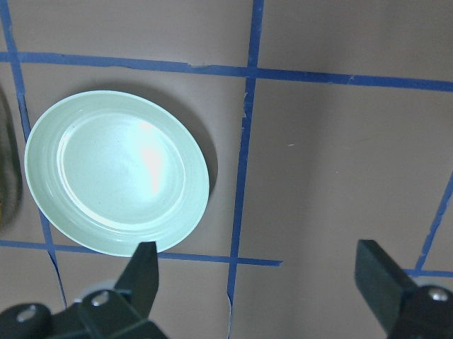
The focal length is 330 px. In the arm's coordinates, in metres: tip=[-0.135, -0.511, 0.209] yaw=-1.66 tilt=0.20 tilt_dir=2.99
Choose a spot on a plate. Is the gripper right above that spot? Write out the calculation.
Plate: at (117, 171)
Going straight down, the gripper lands at: (249, 127)
Offset right in the image: about -0.148 m
Offset up in the image: about -0.048 m
Image right, in the arm's axes = (cos(yaw), sin(yaw)) = (cos(-1.66), sin(-1.66)) = (-0.089, -0.996)
Image up, in the arm's axes = (-sin(yaw), cos(yaw)) = (0.996, -0.089)
Move = offset right * image right + offset up * image up = -0.148 * (-0.089, -0.996) + (-0.048) * (0.996, -0.089) = (-0.035, 0.152) m
Target = tip + move = (-0.135, -0.511) + (-0.035, 0.152) = (-0.170, -0.359) m
Distance to move = sqrt((-0.035)^2 + 0.152^2) = 0.156 m
Lined up (within 0.02 m)? 0.156 >= 0.02, so no
